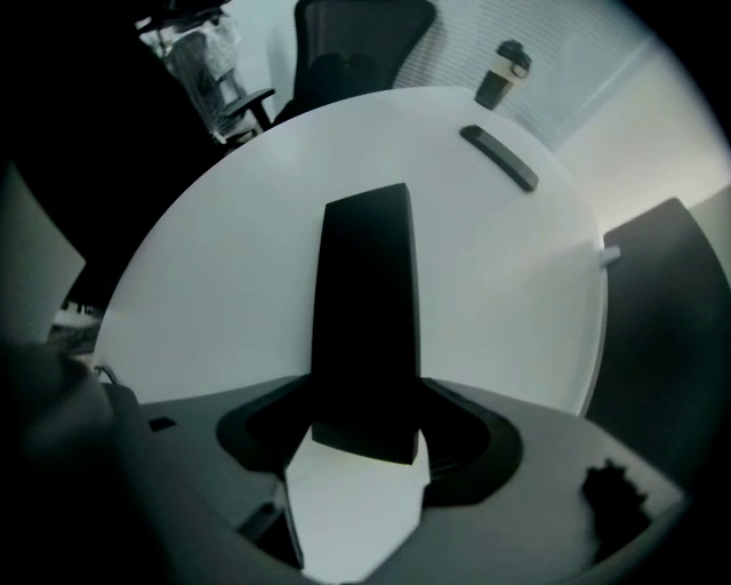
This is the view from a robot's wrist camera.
Q1. Need to know how much deeper pixel (468, 158) is than pixel (460, 214). (Unit: m) Answer in a sentence.
A1. Pixel (468, 158) sits deeper in the scene than pixel (460, 214), by 0.029 metres.

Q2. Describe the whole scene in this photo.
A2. A wide-angle view looks across a white table with a rounded edge, with a large dark rectangular block in the middle and the gripper's parts along the bottom. A cup with a dark lid and a slim dark bar sit near the far right edge of the table. Behind the table are a dark office chair and some clear plastic material, and the corners of the image are black.

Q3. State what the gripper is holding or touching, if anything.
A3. It appears to be holding a large, dark rectangular block between its two black fingers.

Q4. Check the photo: how much farther is pixel (504, 203) than pixel (264, 386) (m)? Answer in a sentence.
A4. Subtracting the depth of pixel (264, 386) from that of pixel (504, 203) gives 0.092 metres.

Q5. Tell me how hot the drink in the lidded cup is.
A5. I can't tell its temperature, or even whether there is a drink inside, from a photo.

Q6. What depth does the camera see the white tabletop @ (230, 264) at (m)? Answer in a sentence.
A6. The picture puts the white tabletop @ (230, 264) at a depth of 0.118 metres.

